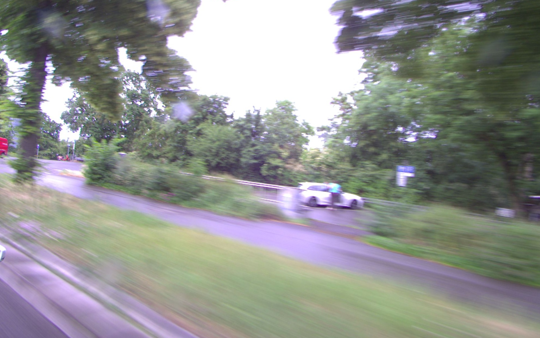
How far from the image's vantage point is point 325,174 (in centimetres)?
2298

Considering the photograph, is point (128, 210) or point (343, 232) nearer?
point (128, 210)

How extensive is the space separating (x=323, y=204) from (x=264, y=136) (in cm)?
969

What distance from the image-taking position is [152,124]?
35559mm

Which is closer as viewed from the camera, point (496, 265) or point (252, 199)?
point (496, 265)

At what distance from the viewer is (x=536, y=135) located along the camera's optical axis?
12379 mm

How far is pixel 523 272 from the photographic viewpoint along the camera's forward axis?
504cm

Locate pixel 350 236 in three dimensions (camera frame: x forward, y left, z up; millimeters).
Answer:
(7935, -2281, -1831)

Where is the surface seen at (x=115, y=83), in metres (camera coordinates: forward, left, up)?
(11.69, 6.29, 3.34)

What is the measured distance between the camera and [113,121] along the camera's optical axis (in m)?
12.4

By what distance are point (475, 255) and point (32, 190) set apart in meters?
10.3

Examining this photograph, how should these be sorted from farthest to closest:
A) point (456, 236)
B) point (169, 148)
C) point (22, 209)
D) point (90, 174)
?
point (169, 148) → point (90, 174) → point (456, 236) → point (22, 209)

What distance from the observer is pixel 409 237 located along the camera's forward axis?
6732 millimetres

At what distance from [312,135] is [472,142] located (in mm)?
26074

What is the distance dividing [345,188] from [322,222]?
10751 mm

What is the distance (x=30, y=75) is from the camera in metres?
7.35

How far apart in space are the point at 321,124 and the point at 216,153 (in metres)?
20.7

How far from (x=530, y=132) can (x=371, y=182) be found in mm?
9238

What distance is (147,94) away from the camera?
4277cm

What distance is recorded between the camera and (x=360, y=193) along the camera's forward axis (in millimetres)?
21161

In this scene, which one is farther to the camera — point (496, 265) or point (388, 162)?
point (388, 162)

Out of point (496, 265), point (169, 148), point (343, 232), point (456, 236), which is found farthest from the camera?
point (169, 148)

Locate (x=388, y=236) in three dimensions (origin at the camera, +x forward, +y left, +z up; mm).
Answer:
(7181, -3025, -1649)
